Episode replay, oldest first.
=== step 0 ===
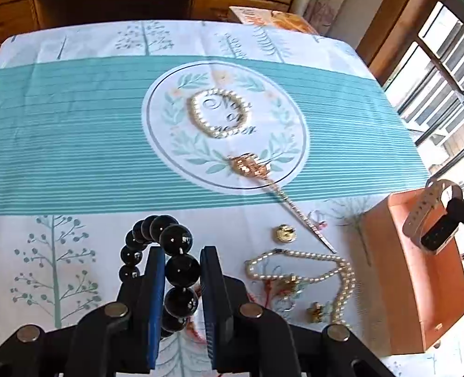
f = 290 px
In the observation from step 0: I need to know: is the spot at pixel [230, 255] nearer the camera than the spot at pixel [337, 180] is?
yes
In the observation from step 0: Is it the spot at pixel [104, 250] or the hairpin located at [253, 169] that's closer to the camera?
the spot at pixel [104, 250]
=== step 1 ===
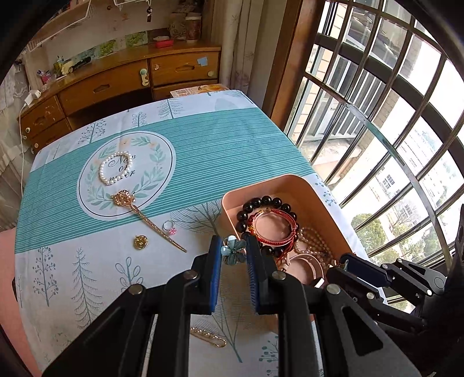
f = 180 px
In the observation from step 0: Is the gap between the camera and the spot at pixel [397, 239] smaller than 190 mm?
no
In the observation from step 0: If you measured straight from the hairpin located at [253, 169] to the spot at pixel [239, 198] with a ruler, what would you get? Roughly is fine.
approx. 36 mm
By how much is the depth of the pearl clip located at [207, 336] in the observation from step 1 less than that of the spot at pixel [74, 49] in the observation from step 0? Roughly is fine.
172 mm
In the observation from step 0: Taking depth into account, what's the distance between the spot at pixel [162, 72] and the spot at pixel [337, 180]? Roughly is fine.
approx. 258 mm
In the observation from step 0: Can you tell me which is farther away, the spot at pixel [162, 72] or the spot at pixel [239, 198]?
the spot at pixel [162, 72]
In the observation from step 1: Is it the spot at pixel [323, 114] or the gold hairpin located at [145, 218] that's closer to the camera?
the gold hairpin located at [145, 218]
